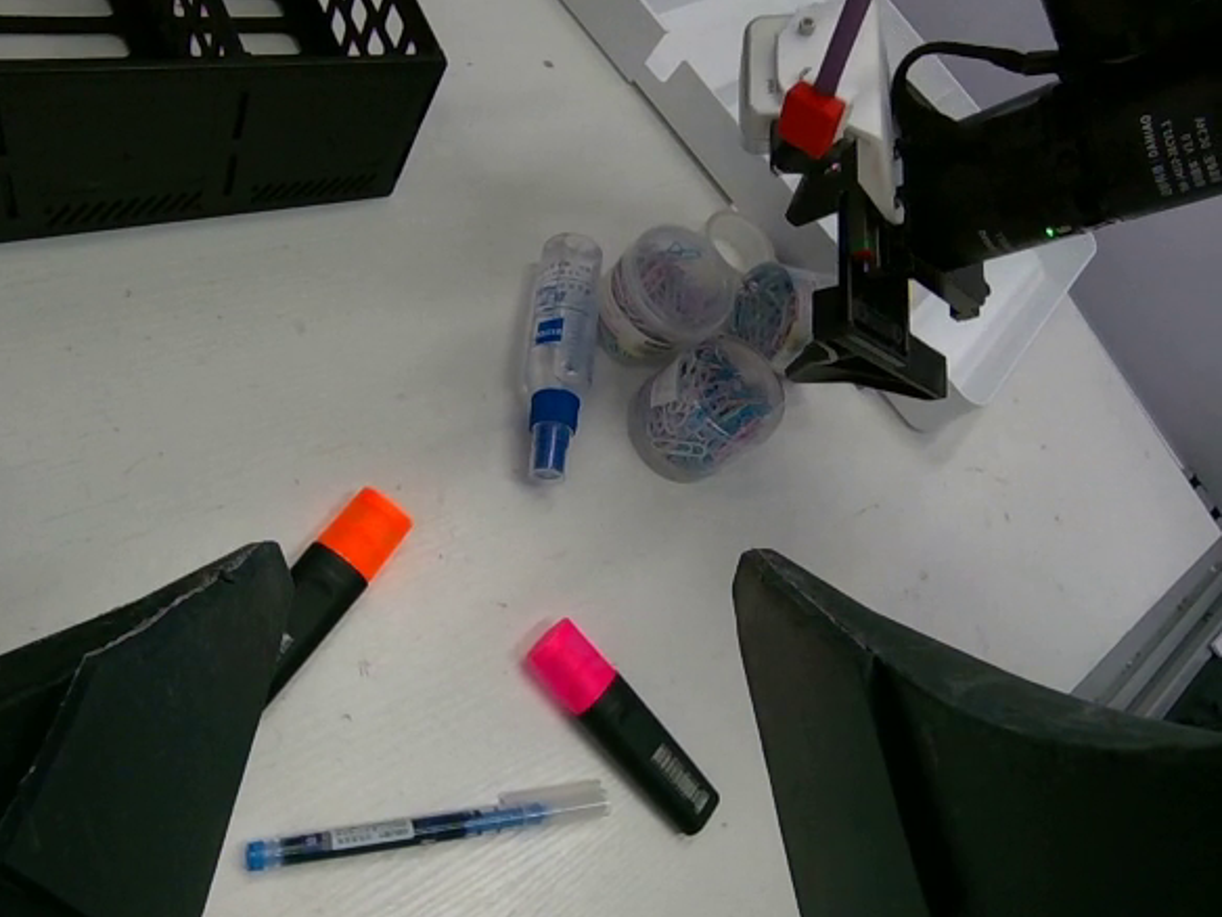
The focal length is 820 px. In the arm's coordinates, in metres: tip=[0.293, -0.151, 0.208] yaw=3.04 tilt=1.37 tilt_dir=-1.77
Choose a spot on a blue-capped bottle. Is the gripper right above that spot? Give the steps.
Blue-capped bottle: pixel (559, 369)
Spot straight below the gripper: (305, 724)
Error right in the image ~ 0.090 m
Error up in the image ~ 0.161 m
Image right, in the arm's axes = (cos(yaw), sin(yaw)) = (cos(3.04), sin(3.04)) = (-0.995, 0.101)
Image up, in the arm's axes = (-sin(yaw), cos(yaw)) = (-0.101, -0.995)
Move = error right * image right + error up * image up = 0.090 * (-0.995, 0.101) + 0.161 * (-0.101, -0.995) = (-0.106, -0.151) m
Goal = tip + move = (0.293, -0.151) + (-0.106, -0.151) = (0.187, -0.302) m
Length of the move = sqrt((-0.106)**2 + (-0.151)**2) = 0.184 m
Lined up (within 0.02 m)? 0.184 >= 0.02, so no
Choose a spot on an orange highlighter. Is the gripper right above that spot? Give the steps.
Orange highlighter: pixel (331, 574)
Spot straight below the gripper: (305, 724)
Error right in the image ~ 0.000 m
Error up in the image ~ 0.052 m
Image right, in the arm's axes = (cos(yaw), sin(yaw)) = (cos(3.04), sin(3.04)) = (-0.995, 0.101)
Image up, in the arm's axes = (-sin(yaw), cos(yaw)) = (-0.101, -0.995)
Move = error right * image right + error up * image up = 0.000 * (-0.995, 0.101) + 0.052 * (-0.101, -0.995) = (-0.005, -0.052) m
Goal = tip + move = (0.293, -0.151) + (-0.005, -0.052) = (0.288, -0.203) m
Length of the move = sqrt((-0.005)**2 + (-0.052)**2) = 0.052 m
Lined up (within 0.02 m)? 0.052 >= 0.02, so no
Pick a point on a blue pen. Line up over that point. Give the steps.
Blue pen: pixel (559, 804)
Spot straight below the gripper: (305, 724)
Error right in the image ~ 0.105 m
Error up in the image ~ -0.024 m
Image right, in the arm's axes = (cos(yaw), sin(yaw)) = (cos(3.04), sin(3.04)) = (-0.995, 0.101)
Image up, in the arm's axes = (-sin(yaw), cos(yaw)) = (-0.101, -0.995)
Move = error right * image right + error up * image up = 0.105 * (-0.995, 0.101) + (-0.024) * (-0.101, -0.995) = (-0.102, 0.034) m
Goal = tip + move = (0.293, -0.151) + (-0.102, 0.034) = (0.191, -0.117) m
Length of the move = sqrt((-0.102)**2 + 0.034**2) = 0.108 m
Lined up to begin with (within 0.02 m)? 0.108 >= 0.02, so no
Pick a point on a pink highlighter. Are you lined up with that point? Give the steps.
Pink highlighter: pixel (568, 664)
Spot straight below the gripper: (305, 724)
Error right in the image ~ 0.101 m
Error up in the image ~ 0.028 m
Image right, in the arm's axes = (cos(yaw), sin(yaw)) = (cos(3.04), sin(3.04)) = (-0.995, 0.101)
Image up, in the arm's axes = (-sin(yaw), cos(yaw)) = (-0.101, -0.995)
Move = error right * image right + error up * image up = 0.101 * (-0.995, 0.101) + 0.028 * (-0.101, -0.995) = (-0.103, -0.018) m
Goal = tip + move = (0.293, -0.151) + (-0.103, -0.018) = (0.190, -0.169) m
Length of the move = sqrt((-0.103)**2 + (-0.018)**2) = 0.105 m
Lined up (within 0.02 m)? 0.105 >= 0.02, so no
